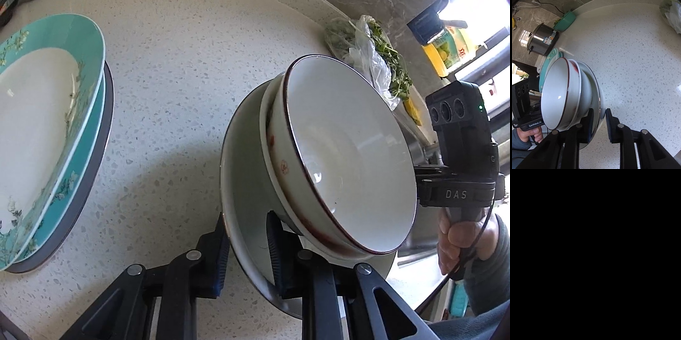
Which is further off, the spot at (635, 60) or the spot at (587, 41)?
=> the spot at (587, 41)
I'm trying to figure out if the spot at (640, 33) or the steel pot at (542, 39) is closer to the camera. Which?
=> the spot at (640, 33)
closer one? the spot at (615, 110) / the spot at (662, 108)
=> the spot at (662, 108)
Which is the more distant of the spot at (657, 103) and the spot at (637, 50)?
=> the spot at (637, 50)
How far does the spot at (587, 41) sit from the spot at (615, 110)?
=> 21.6 cm
